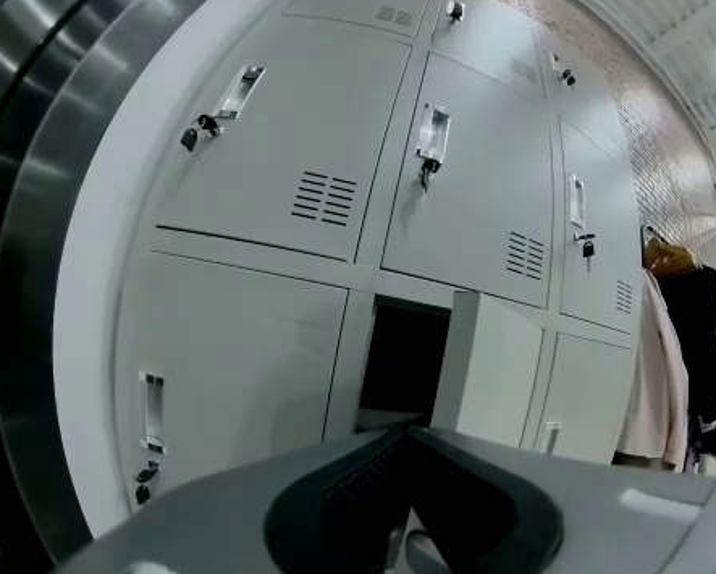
Q1. Find the depth of the spot at pixel (422, 113). Roughly is fine.
A1. 12in.

Q2. For this image, determine the depth of the spot at pixel (553, 298). Roughly is fine.
A2. 12in.

Q3. What's the range from the camera to the spot at pixel (236, 409)? Roughly is fine.
A3. 10in.

